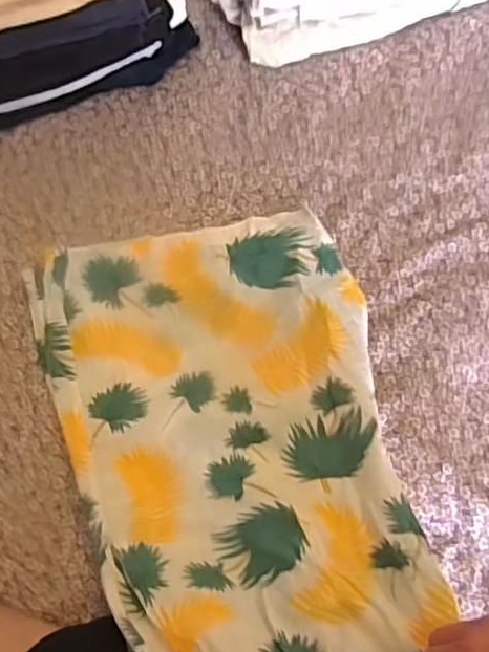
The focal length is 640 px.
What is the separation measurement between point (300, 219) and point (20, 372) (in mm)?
305

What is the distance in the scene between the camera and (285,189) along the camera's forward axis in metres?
0.698

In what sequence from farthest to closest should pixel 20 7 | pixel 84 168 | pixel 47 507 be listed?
1. pixel 84 168
2. pixel 20 7
3. pixel 47 507

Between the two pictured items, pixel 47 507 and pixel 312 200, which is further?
pixel 312 200

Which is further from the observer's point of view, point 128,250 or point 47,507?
point 128,250

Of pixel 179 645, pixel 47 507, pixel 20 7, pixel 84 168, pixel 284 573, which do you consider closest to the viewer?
pixel 179 645

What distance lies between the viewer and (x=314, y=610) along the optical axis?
0.456 metres

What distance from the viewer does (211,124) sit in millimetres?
727

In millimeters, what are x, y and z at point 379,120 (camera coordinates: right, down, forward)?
(139, -209, 741)

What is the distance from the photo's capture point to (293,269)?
622 mm

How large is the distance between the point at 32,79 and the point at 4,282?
0.204 metres

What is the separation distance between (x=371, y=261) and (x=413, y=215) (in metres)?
0.071

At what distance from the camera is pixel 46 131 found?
0.718m

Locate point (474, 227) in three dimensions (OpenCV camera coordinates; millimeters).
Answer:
(229, -92, 691)

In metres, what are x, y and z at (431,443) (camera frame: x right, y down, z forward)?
(0.170, 0.110, 0.584)

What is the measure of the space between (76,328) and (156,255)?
0.356ft

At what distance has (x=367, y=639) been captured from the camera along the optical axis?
437mm

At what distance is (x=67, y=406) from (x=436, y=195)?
42.9 centimetres

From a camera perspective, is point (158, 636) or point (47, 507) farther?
point (47, 507)

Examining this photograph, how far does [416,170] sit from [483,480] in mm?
329

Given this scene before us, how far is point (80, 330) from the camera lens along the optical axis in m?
0.597

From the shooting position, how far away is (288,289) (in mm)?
614

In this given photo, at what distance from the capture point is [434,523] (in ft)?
1.841
